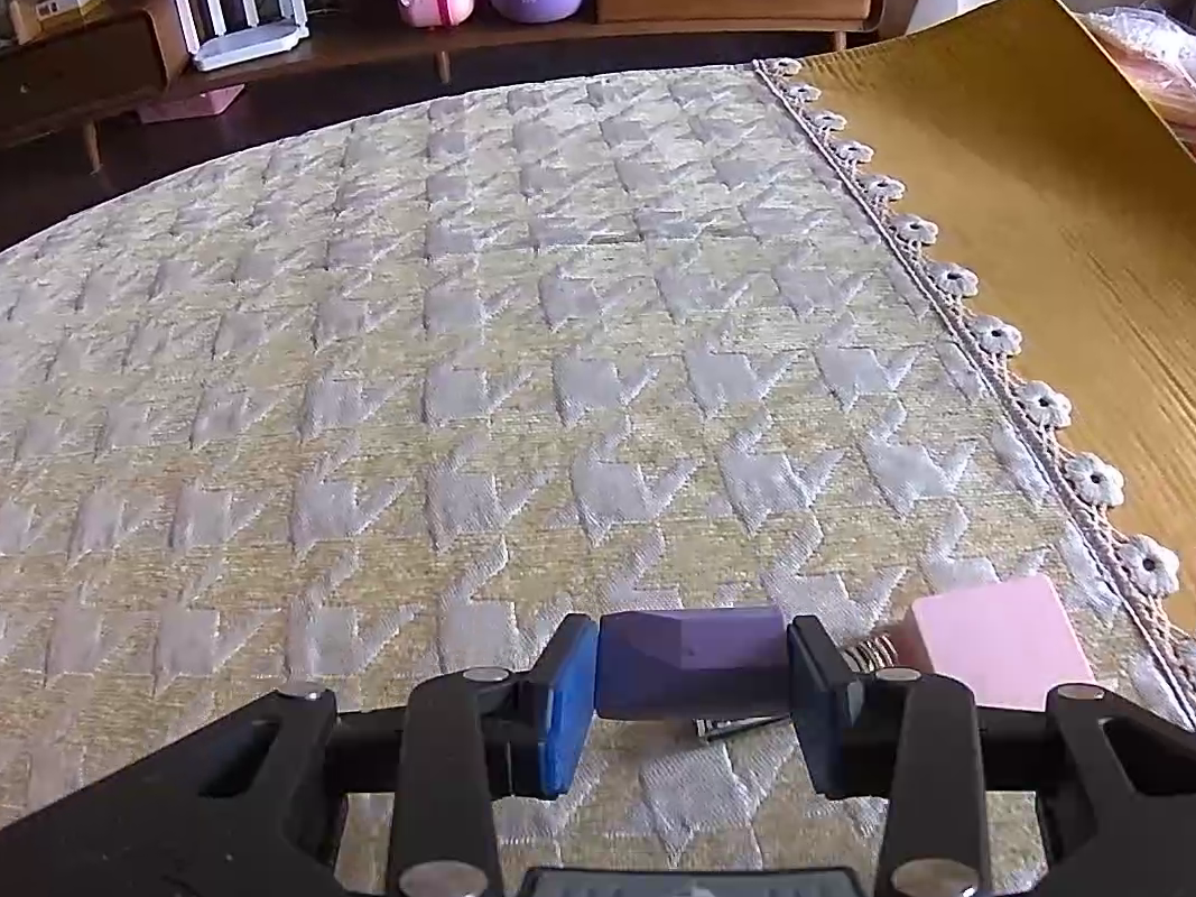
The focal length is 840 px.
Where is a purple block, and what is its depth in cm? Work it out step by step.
Location: (684, 660)
Edges: (692, 610), (692, 719)
Size in the image = 719 - 610 = 109 px
Actual size ≈ 1.8 cm
Depth = focal length * actual size / size in the image = 840 * 1.8 / 109 = 13.9 cm
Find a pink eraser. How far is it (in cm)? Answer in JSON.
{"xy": [1008, 640], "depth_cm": 19.5}
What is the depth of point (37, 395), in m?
0.27
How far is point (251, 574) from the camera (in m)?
0.22
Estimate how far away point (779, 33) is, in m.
1.43
